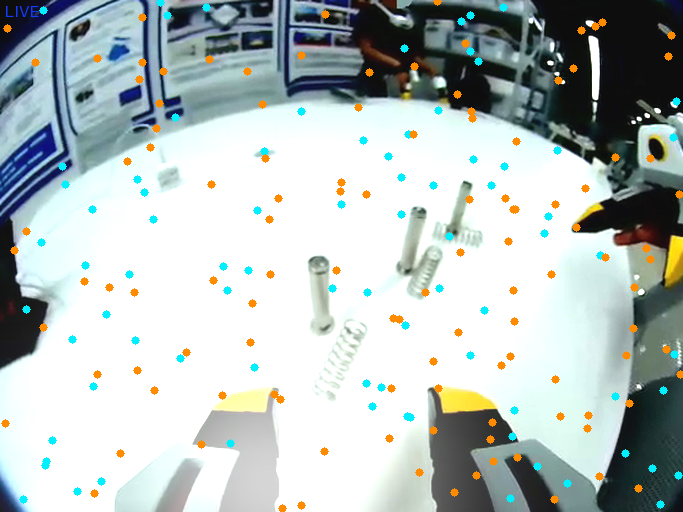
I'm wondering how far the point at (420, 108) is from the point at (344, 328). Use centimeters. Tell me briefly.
About 111.8 cm.
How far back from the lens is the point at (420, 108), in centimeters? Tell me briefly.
97.5 cm, roughly.
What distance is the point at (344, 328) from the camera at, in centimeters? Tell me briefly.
16.9 cm, roughly.
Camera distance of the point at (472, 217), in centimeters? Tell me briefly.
It's 28.4 cm away.
